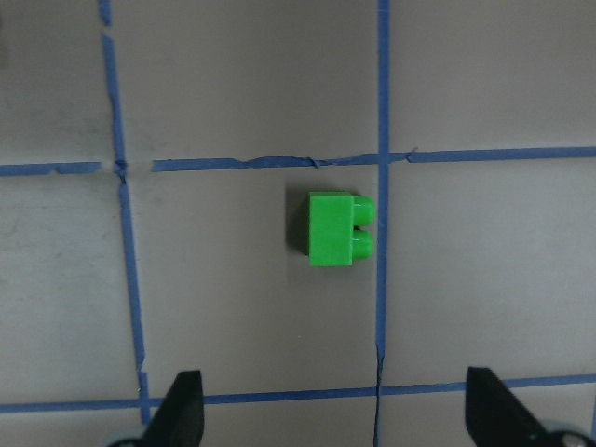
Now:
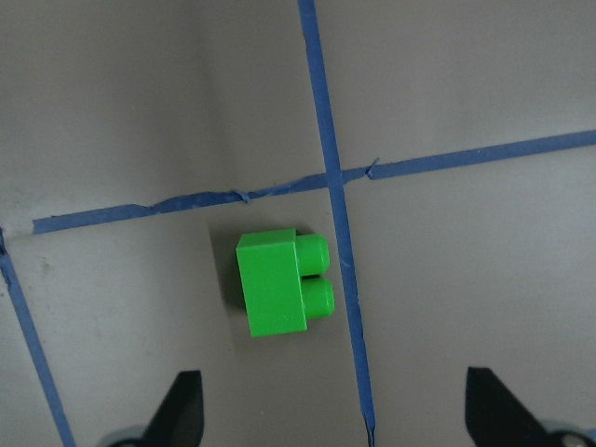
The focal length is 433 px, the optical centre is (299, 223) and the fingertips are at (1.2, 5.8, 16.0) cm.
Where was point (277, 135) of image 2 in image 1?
[348, 121]
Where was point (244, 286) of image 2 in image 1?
[311, 225]
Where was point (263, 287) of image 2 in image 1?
[325, 228]
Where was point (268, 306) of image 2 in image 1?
[326, 244]
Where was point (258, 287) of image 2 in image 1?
[321, 227]
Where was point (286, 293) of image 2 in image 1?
[341, 235]
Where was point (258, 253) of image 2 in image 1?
[325, 202]
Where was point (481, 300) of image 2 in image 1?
[476, 263]
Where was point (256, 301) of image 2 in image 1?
[318, 238]
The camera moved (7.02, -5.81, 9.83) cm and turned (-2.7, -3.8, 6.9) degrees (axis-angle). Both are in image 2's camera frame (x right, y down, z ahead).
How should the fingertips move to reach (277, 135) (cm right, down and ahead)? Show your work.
Same point in image 1: (348, 121)
Lens distortion: small
Without the rotation = (348, 121) rotated by (2.7, 3.8, -6.9) degrees = (364, 91)
Shift in x = 364 - 277 = 87 px
Pixels from centre = 364 - 299 = 65 px
Depth = (focal length · move right - pixels from centre · move ahead) / shift = (433 · 7.02 - 65 · 9.83) / 87 = (3039.66 - 638.95) / 87 = 2400.71 / 87 = 27.6 cm
Right of the camera = (x - centre x) · depth / focal length = (277 - 299) · 27.6 / 433 = -1.4 cm
Down from the camera = (y - centre y) · depth / focal length = (135 - 223) · 27.6 / 433 = -5.6 cm
From the fingertips = (right, down, depth) - fingertips = (-1.4, -5.6, 27.6) - (1.2, 5.8, 16.0) = (-2.6, -11.4, 11.6) cm
Is that point where the fingertips would close? no
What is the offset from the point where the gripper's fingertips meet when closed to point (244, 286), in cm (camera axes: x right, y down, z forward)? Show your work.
Same point in image 1: (311, 225)
Lens distortion: small
Without the rotation = (311, 225) rotated by (2.7, 3.8, -6.9) degrees = (339, 201)
Shift in x = 339 - 244 = 95 px
Pixels from centre = 339 - 299 = 40 px
Depth = (focal length · move right - pixels from centre · move ahead) / shift = (433 · 7.02 - 40 · 9.83) / 95 = (3039.66 - 393.2) / 95 = 2646.46 / 95 = 27.9 cm
Right of the camera = (x - centre x) · depth / focal length = (244 - 299) · 27.9 / 433 = -3.5 cm
Down from the camera = (y - centre y) · depth / focal length = (286 - 223) · 27.9 / 433 = 4.1 cm
From the fingertips = (right, down, depth) - fingertips = (-3.5, 4.1, 27.9) - (1.2, 5.8, 16.0) = (-4.7, -1.7, 11.9) cm
Is that point where the fingertips would close? no
